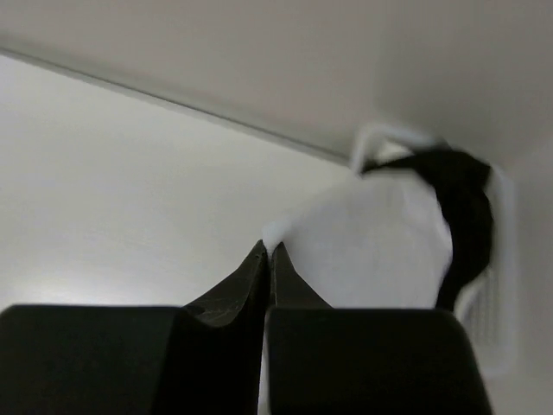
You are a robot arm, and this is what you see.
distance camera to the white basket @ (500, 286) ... 51.6cm.
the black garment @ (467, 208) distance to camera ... 54.2cm.
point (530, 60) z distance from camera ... 40.5cm.
